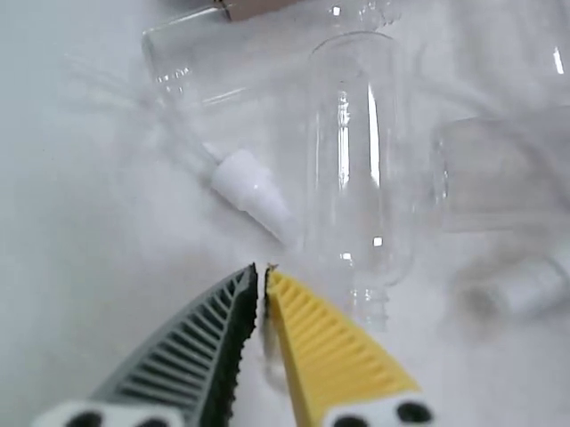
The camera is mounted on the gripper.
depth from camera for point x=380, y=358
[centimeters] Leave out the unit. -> 9.5
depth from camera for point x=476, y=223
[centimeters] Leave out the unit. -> 16.4
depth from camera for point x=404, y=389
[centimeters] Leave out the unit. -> 8.5
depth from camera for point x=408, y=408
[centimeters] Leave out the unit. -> 7.9
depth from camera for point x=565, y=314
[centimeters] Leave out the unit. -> 14.8
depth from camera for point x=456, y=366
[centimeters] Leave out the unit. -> 15.0
